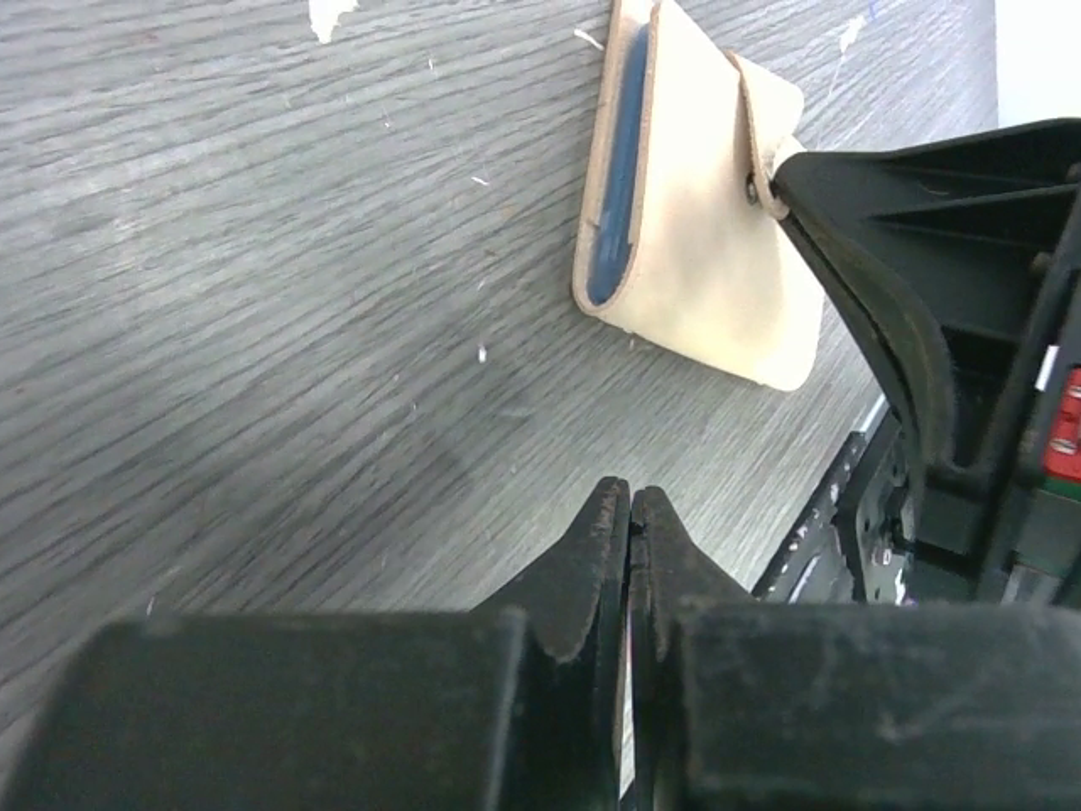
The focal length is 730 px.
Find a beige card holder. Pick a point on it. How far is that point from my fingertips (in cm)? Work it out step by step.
Where the fingertips would meet: at (625, 497), depth ≈ 14.9 cm
Beige card holder: at (715, 294), depth ≈ 18.9 cm
Ahead = object depth - fingertip depth = 18.9 - 14.9 = 4.0 cm
Right of the fingertips ≈ 2.2 cm
Down from the fingertips ≈ -4.8 cm
Straight-line distance = √(ahead² + right² + down²) = √(4.0² + 2.2² + (-4.8)²) = 6.6 cm
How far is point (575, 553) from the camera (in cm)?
10.1
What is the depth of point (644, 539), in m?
0.108
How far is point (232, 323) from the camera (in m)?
0.105
